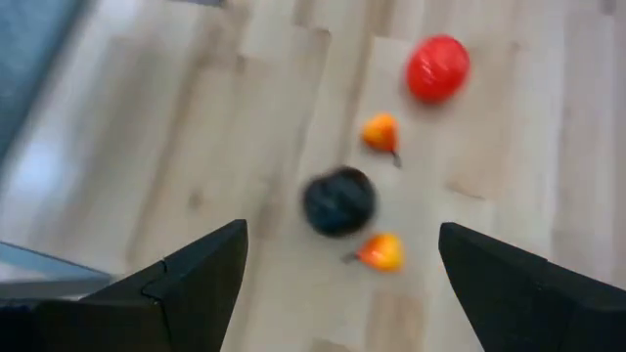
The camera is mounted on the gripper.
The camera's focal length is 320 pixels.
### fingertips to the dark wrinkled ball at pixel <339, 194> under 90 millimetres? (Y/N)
N

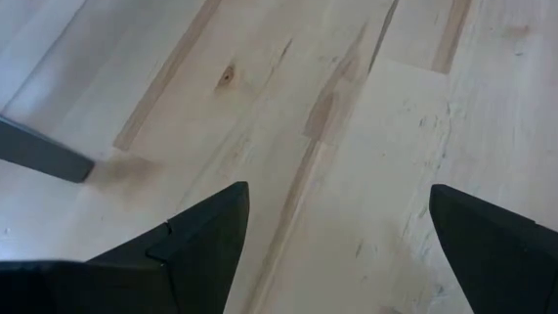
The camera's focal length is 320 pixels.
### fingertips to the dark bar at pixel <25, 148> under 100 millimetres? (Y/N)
N

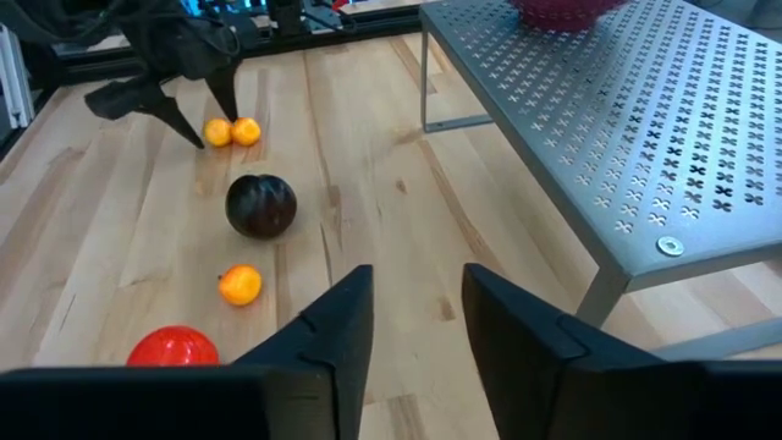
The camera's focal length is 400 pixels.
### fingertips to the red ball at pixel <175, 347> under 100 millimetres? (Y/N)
N

